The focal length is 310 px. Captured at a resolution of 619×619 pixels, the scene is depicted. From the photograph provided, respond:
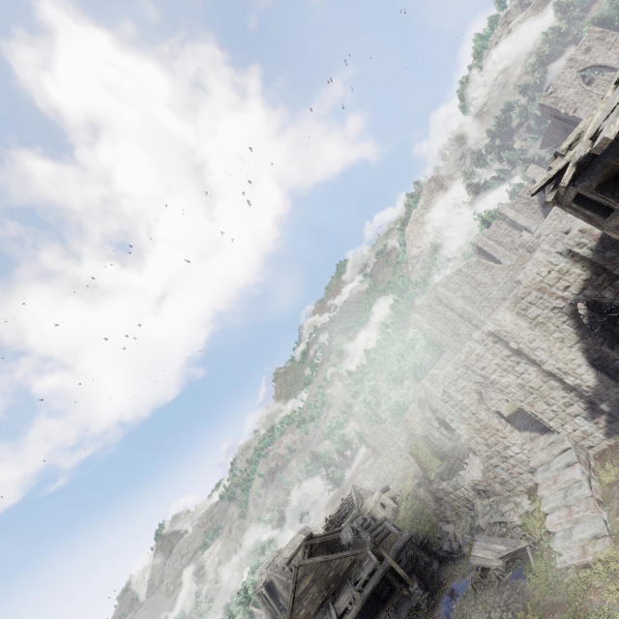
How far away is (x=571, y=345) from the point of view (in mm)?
14289

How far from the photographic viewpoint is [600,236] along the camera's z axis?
1223cm

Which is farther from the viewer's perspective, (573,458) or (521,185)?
(521,185)

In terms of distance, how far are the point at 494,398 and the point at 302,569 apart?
20826 mm

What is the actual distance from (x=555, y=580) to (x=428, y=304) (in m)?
29.4

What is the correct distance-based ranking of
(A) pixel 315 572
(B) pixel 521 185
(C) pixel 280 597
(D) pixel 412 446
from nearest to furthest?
(A) pixel 315 572, (D) pixel 412 446, (C) pixel 280 597, (B) pixel 521 185

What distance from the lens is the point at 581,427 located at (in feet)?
49.4

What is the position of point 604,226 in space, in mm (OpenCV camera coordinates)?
(8906, -2501, 9359)

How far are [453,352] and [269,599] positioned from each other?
47.5 metres

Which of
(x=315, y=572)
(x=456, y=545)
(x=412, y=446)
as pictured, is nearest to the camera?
(x=456, y=545)

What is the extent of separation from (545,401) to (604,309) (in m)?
10.1

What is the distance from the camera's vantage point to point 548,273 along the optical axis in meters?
13.9

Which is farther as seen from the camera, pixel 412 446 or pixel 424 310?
pixel 424 310

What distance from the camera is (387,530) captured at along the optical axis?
78.4 ft

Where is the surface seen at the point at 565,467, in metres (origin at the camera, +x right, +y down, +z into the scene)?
(12.17, 7.52, 14.73)

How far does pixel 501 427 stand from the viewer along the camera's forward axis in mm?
17578

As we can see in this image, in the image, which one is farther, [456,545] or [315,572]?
[315,572]

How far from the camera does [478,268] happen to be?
34000 millimetres

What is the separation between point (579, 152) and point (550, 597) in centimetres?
1593

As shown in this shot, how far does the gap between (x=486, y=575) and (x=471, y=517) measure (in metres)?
4.49

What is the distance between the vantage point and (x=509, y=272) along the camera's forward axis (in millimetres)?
32250

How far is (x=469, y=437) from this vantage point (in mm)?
19000

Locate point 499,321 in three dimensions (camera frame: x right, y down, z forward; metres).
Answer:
(9.55, 0.61, 15.55)
